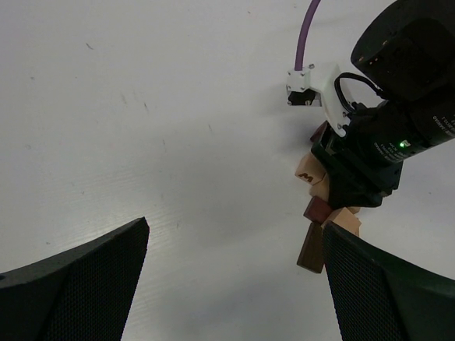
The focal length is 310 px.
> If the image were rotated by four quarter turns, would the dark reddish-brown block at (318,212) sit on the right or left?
Right
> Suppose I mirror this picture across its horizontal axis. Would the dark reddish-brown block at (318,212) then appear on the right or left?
Right
